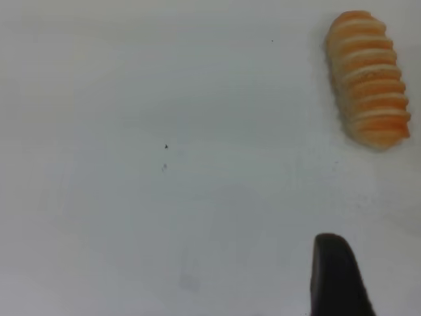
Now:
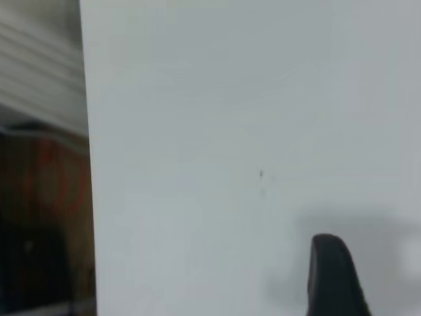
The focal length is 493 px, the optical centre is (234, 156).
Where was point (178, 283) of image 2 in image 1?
[33, 255]
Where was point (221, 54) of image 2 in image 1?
[149, 25]
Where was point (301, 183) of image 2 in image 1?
[208, 167]
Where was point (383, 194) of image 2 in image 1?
[289, 192]
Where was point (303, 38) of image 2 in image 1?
[237, 30]
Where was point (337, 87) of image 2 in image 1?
[262, 82]
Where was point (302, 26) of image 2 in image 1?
[238, 19]
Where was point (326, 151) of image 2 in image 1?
[240, 140]
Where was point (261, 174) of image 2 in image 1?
[165, 150]
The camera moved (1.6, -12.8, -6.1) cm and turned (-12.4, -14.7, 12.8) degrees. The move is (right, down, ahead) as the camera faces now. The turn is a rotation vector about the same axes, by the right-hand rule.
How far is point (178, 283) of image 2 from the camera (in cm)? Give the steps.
In image 1: (33, 255)
Lens distortion: small
Corrected for the turn = (33, 255) rotated by (12.4, 14.7, -12.8) degrees = (185, 169)
Parallax in y = 169 - 283 = -114 px
Pixels from centre = 169 - 156 = 13 px
Depth = (focal length * move down - pixels from centre * move ahead) / parallax = (493 * (-12.8) - 13 * (-6.1)) / (-114) = (-6310.4 - (-79.3)) / (-114) = -6231.1 / (-114) = 54.7 cm
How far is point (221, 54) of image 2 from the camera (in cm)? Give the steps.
In image 1: (149, 25)
Lens distortion: small
Corrected for the turn = (149, 25) rotated by (12.4, 14.7, -12.8) degrees = (233, -84)
Parallax in y = -84 - 54 = -138 px
Pixels from centre = -84 - 156 = -240 px
Depth = (focal length * move down - pixels from centre * move ahead) / parallax = (493 * (-12.8) - (-240) * (-6.1)) / (-138) = (-6310.4 - 1464) / (-138) = -7774.4 / (-138) = 56.3 cm
